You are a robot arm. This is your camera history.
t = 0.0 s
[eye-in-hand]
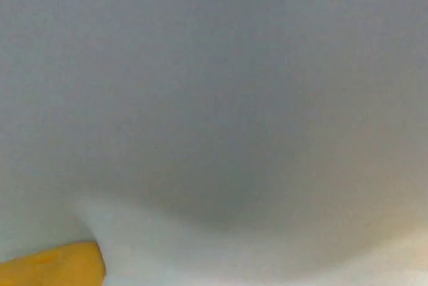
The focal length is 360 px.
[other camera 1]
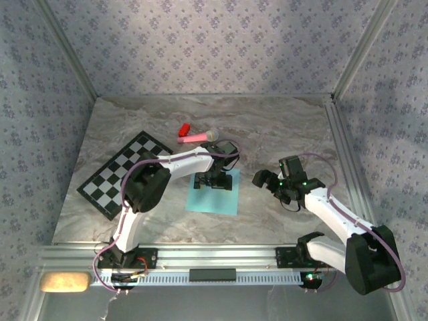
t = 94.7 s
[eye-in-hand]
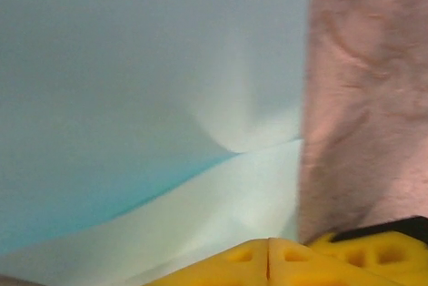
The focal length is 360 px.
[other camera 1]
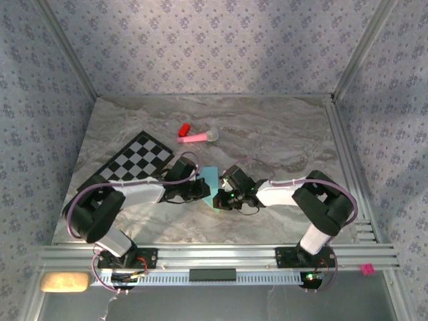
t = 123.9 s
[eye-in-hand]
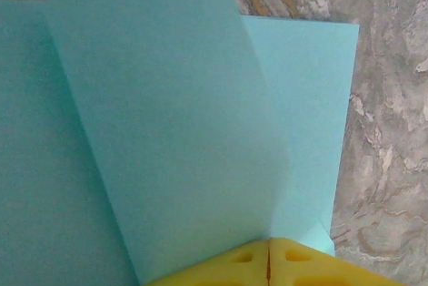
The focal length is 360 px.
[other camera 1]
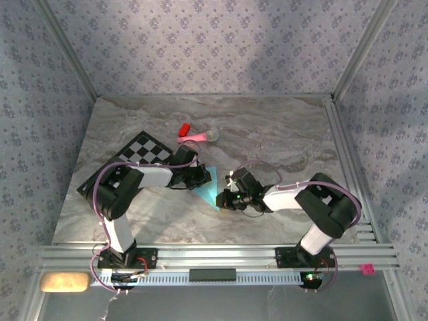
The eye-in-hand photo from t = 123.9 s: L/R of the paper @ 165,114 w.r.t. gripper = Left.
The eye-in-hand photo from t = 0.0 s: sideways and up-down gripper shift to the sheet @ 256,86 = Left 0 centimetres, up 5 centimetres.
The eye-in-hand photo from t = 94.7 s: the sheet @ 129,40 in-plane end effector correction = Left 3 centimetres, up 5 centimetres.
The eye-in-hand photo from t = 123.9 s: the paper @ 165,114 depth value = 6 centimetres.
